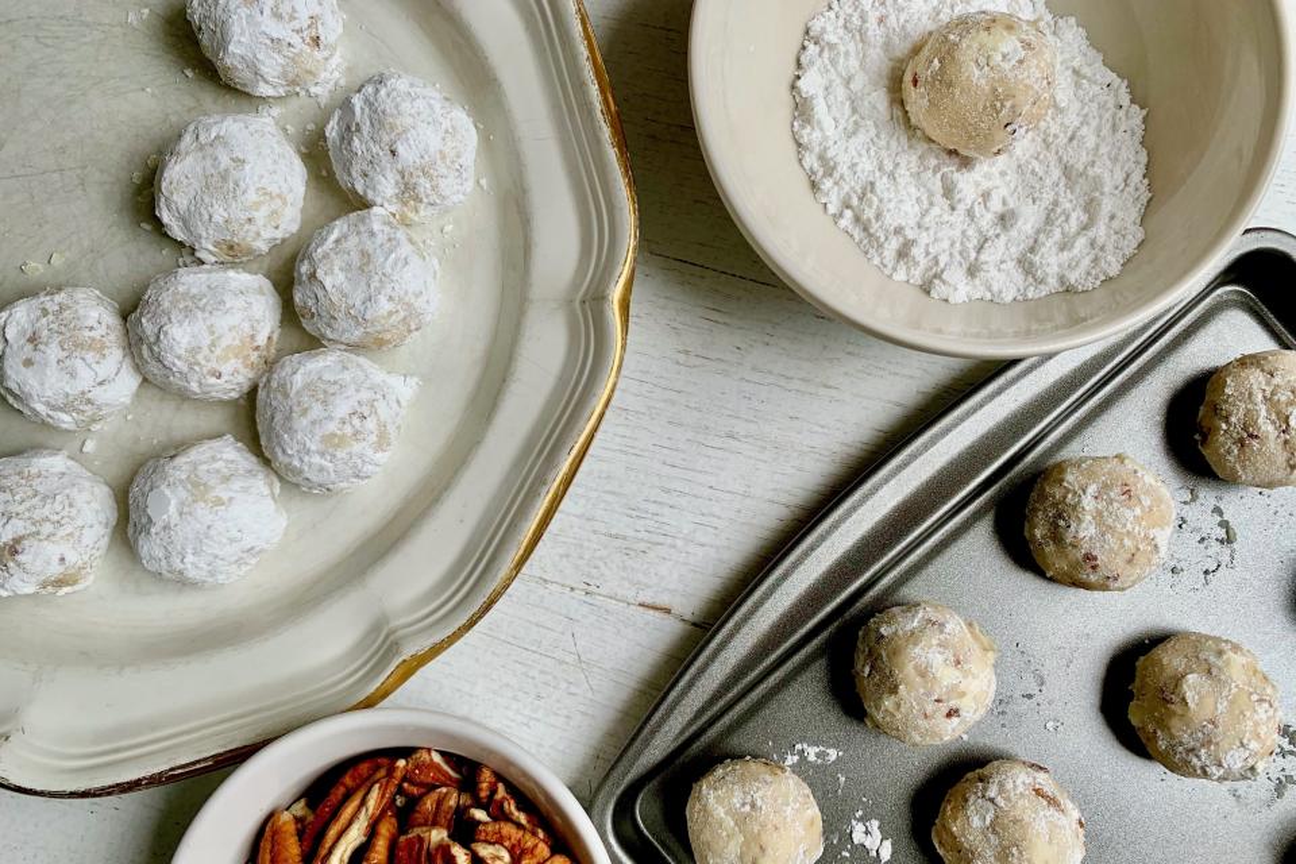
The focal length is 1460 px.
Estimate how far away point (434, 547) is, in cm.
32.7
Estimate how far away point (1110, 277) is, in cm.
31.8
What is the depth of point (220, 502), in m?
0.314
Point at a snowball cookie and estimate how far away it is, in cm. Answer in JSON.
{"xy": [330, 417], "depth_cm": 31.2}
